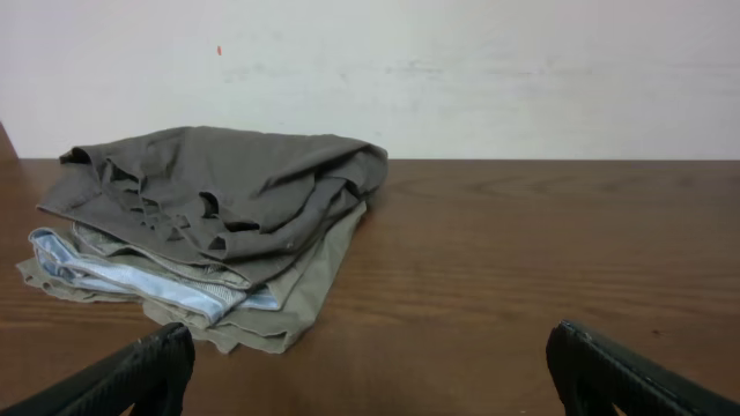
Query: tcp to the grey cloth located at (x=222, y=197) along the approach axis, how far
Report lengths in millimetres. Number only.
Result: 206
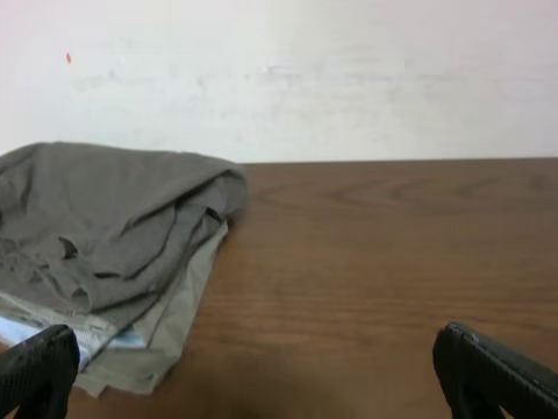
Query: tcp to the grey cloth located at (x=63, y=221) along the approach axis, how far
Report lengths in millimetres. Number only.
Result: 282
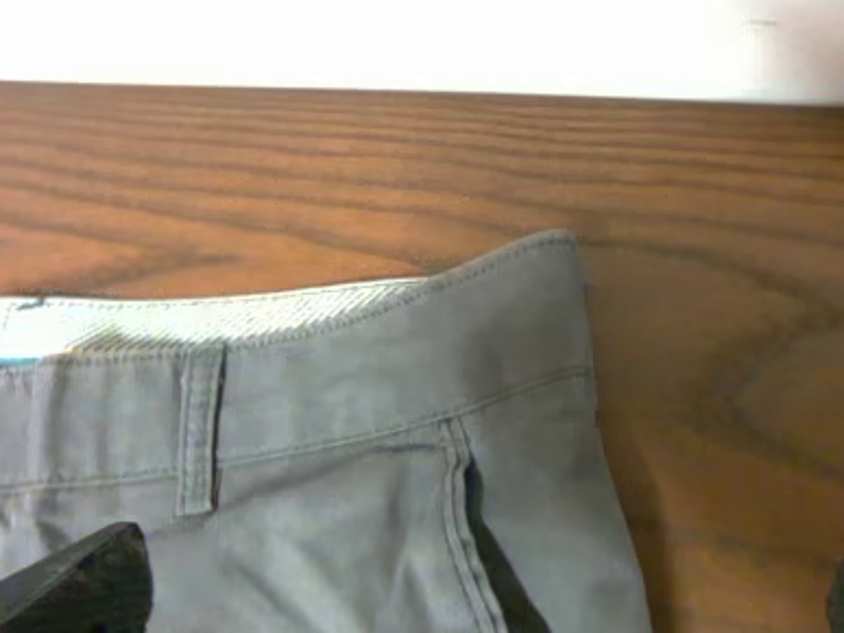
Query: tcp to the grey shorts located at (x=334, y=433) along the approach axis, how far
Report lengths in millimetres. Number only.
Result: 98
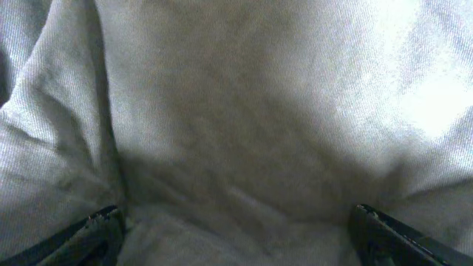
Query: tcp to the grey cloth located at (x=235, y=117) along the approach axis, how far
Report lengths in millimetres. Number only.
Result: 20
